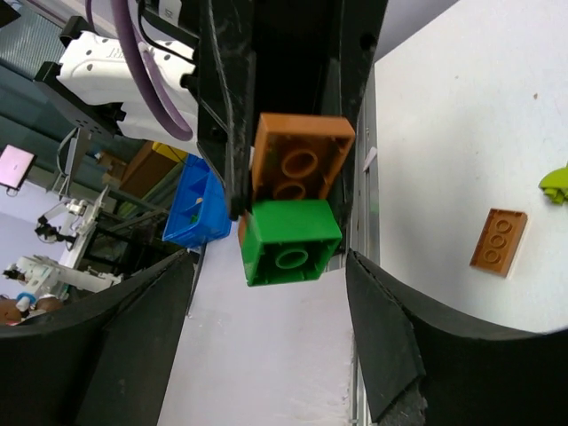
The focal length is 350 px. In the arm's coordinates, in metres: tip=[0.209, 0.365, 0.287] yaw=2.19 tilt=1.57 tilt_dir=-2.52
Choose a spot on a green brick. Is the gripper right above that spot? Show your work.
Green brick: pixel (293, 237)
Where the gripper would land: (269, 256)
Error right in the picture ≈ 0.025 m
Error up in the picture ≈ -0.009 m (measured parallel to the ground, though from here the point appears above the landing spot)
Picture right, in the arm's axes = (cos(yaw), sin(yaw)) = (cos(2.19), sin(2.19)) = (-0.580, 0.814)
Picture up, in the arm's axes = (-sin(yaw), cos(yaw)) = (-0.814, -0.580)
Move = error right · picture right + error up · picture up = 0.025 · (-0.580, 0.814) + (-0.009) · (-0.814, -0.580) = (-0.007, 0.026) m
Target = tip + move = (0.209, 0.365) + (-0.007, 0.026) = (0.202, 0.391) m
Length of the move = √((-0.007)² + 0.026²) = 0.027 m
Lined up (within 0.02 m)? 0.027 ≥ 0.02, so no
